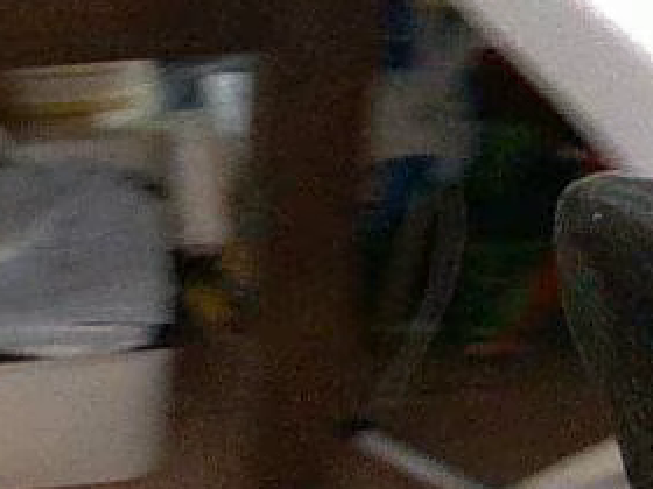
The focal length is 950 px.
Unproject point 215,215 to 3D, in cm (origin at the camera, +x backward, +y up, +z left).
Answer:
(-98.5, 3.0, 11.7)

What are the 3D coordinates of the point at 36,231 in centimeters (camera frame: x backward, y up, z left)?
(-87.1, 1.1, 27.4)

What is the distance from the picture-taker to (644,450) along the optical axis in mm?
96

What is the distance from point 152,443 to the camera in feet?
3.210

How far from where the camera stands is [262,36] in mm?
451

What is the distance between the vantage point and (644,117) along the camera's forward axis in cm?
28.9

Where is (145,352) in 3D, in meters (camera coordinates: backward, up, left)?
(-0.869, -0.099, 0.167)

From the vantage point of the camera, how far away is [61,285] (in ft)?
2.796

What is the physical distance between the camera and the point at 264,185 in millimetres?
520

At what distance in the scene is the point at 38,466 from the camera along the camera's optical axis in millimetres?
965

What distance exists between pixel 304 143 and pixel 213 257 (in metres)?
0.534

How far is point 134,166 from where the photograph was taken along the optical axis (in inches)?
38.54

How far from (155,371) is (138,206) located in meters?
0.169

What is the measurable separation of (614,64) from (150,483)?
818mm

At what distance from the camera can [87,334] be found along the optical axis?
0.836 m

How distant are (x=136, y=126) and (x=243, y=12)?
59.4 cm
